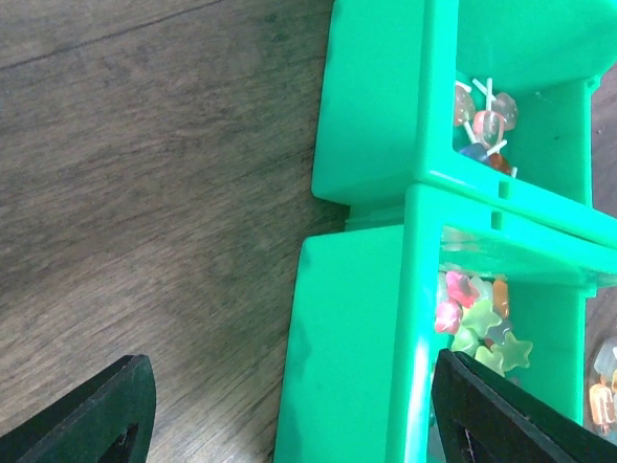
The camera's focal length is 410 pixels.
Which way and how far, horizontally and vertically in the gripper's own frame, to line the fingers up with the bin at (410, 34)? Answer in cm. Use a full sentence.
Aligning the claw with the bin at (410, 34) in gripper coordinates takes 3.8 cm to the right and 7.3 cm up.
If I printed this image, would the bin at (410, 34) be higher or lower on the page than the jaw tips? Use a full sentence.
The bin at (410, 34) is higher in the image.
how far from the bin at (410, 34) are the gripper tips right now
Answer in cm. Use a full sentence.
From the end effector fingertips to the bin at (410, 34) it is 11.2 cm.
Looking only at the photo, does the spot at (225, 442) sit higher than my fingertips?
No.
